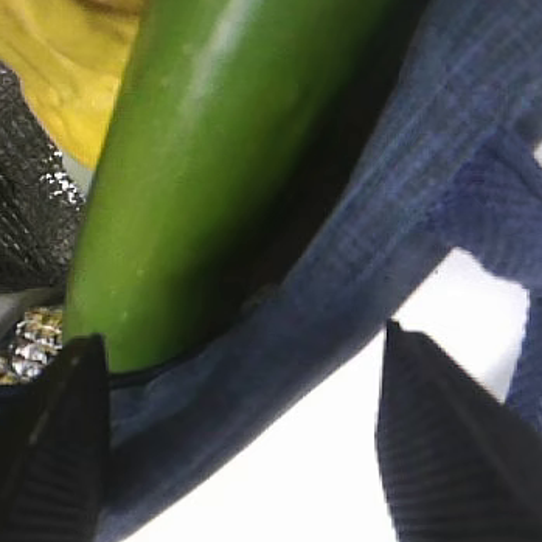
From the camera's view, which side of the cucumber at x=219, y=118 should I push, right or left, to slide it away from the pear at x=70, y=16?
A. right
B. left

B.

To slide the pear at x=70, y=16 horizontally in the image until it touches the cucumber at x=219, y=118, which way does the pear at x=70, y=16 move, left or right?
A. left
B. right

B.

